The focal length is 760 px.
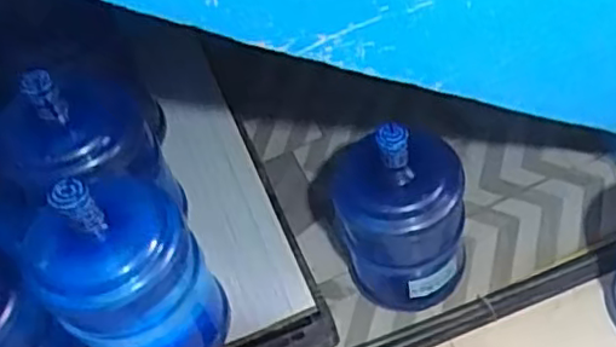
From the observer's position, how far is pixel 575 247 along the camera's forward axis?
1.635 meters

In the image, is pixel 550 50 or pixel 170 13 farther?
pixel 550 50

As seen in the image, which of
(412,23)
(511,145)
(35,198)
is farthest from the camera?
(511,145)

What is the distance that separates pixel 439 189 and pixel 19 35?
0.833 metres

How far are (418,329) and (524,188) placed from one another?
0.422 m

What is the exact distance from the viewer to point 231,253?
161.9 centimetres

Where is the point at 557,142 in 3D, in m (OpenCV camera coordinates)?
(0.588, -0.076, 1.753)

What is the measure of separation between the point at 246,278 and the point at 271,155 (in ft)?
1.231

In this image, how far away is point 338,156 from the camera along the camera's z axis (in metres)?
1.701

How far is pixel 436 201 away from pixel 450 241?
0.114 m

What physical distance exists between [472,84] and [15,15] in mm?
905

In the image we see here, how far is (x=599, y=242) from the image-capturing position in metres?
1.588

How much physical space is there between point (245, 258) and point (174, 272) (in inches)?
14.38

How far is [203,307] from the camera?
1343 mm

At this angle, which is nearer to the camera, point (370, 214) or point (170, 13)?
point (170, 13)

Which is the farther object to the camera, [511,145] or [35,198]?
[511,145]

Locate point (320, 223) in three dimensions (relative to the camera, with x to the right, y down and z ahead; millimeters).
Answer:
(27, 110, 1693)

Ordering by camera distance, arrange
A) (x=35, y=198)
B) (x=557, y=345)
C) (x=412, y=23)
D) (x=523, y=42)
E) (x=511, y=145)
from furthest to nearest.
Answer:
1. (x=511, y=145)
2. (x=557, y=345)
3. (x=35, y=198)
4. (x=523, y=42)
5. (x=412, y=23)

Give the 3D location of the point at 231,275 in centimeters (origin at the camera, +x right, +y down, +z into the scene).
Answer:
(-15.4, 20.8, 157.8)

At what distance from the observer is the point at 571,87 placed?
3.647 feet

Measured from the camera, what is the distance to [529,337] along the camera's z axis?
1503 millimetres

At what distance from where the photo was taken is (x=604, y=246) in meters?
1.576

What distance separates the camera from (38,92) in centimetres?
129.6
